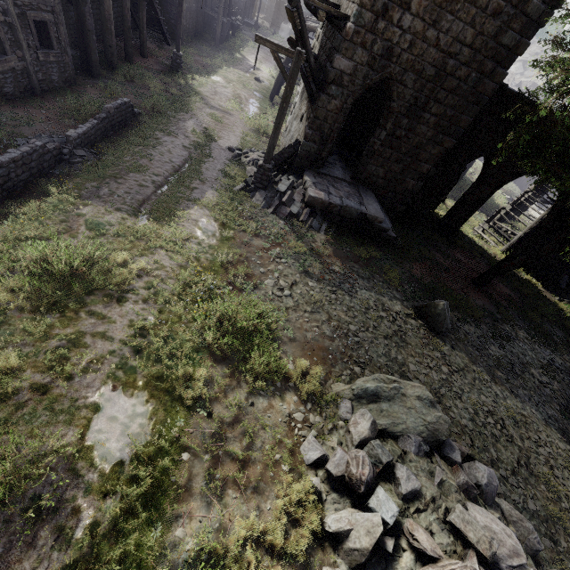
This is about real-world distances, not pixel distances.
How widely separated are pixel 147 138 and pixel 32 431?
1105cm

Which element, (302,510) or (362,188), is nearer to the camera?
(302,510)

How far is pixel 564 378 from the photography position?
1041cm

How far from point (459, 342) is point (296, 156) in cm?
962

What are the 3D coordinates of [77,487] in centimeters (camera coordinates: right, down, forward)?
(-258, 251, 353)

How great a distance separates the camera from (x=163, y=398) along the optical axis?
4.71 m

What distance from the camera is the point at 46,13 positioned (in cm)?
1048

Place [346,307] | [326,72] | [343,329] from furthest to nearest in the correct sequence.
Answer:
1. [326,72]
2. [346,307]
3. [343,329]

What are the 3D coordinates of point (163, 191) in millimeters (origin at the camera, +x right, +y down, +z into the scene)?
(-3842, -2942, 9008)

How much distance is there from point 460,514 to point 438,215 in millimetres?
17485

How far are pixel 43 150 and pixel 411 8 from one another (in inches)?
456

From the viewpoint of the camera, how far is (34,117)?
979 centimetres

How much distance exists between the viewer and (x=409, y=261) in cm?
1200

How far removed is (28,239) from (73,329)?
2.54 meters

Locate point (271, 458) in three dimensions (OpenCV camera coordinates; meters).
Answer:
(-0.23, 2.84, 4.68)

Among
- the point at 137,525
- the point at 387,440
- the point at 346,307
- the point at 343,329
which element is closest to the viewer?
the point at 137,525

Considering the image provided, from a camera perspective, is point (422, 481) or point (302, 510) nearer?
point (302, 510)

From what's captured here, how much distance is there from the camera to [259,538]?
12.4 feet

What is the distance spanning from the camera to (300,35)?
9609mm

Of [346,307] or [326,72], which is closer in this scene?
[346,307]

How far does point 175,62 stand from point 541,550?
1074 inches

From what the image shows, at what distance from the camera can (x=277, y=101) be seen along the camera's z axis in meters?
24.6

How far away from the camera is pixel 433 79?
10305mm
